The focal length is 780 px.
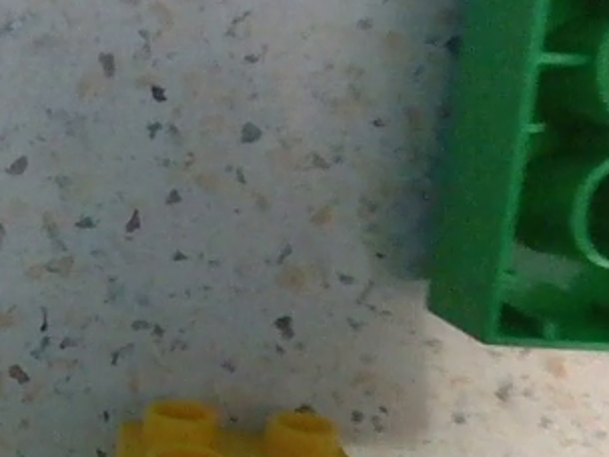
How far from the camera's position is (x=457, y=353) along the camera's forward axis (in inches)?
4.42

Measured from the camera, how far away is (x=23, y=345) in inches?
3.92

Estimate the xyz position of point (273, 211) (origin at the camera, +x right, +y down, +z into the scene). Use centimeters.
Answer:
(-0.4, -0.2, 10.5)

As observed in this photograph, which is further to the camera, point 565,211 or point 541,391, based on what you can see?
point 541,391

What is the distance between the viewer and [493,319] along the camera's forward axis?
0.290ft

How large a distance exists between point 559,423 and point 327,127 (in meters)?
0.055

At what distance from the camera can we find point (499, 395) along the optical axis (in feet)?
0.375

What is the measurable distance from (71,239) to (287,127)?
0.104 feet

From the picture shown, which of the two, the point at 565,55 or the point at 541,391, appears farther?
the point at 541,391

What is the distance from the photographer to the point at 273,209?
105mm

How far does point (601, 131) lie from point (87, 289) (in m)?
0.067

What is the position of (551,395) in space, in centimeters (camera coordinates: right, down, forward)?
(3.6, 2.4, 11.6)

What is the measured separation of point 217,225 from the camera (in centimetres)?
10.3

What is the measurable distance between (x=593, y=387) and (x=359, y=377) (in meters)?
0.035

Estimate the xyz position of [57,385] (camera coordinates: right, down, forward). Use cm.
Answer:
(-3.3, 2.1, 10.1)

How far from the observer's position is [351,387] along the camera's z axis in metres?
0.110

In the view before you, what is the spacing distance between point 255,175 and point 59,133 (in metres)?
0.026

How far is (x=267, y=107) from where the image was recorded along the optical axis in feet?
0.338

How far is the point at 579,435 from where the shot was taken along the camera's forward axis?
0.118 metres
